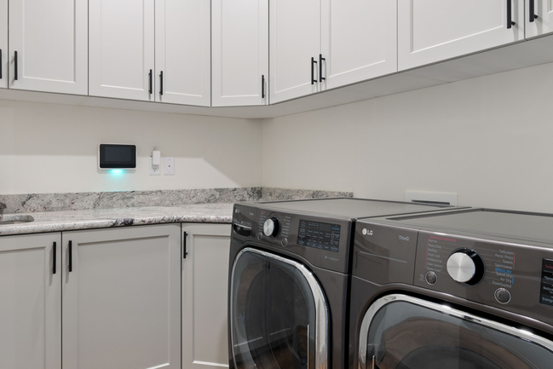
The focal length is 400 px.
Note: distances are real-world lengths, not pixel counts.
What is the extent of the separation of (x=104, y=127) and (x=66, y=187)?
0.41 meters

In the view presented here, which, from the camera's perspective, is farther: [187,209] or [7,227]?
[187,209]

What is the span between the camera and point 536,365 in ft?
2.60

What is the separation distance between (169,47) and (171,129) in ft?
1.83

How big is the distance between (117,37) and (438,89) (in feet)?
5.27

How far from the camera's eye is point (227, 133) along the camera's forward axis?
2790mm

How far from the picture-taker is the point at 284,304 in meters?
1.41

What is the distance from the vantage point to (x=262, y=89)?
2269mm

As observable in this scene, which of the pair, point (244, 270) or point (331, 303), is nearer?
point (331, 303)

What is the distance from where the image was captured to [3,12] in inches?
69.4

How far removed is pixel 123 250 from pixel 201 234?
14.9 inches

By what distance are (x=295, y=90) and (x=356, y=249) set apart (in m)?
1.14

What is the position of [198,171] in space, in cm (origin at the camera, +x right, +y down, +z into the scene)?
(-53, -9, 269)

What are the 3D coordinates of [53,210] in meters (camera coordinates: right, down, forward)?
(-1.24, 0.14, 2.17)

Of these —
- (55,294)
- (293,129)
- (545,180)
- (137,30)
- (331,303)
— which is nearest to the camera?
(331,303)

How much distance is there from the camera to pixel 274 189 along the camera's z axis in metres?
2.79

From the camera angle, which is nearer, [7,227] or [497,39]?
[497,39]

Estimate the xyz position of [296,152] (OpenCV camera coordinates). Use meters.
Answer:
(0.12, -0.21, 2.63)

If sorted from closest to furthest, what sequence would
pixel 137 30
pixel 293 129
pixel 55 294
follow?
pixel 55 294, pixel 137 30, pixel 293 129

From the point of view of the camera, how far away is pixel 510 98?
1.55m

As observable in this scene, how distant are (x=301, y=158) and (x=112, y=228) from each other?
124 cm

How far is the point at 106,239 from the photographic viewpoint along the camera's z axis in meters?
1.82

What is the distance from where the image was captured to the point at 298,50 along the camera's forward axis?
204 cm
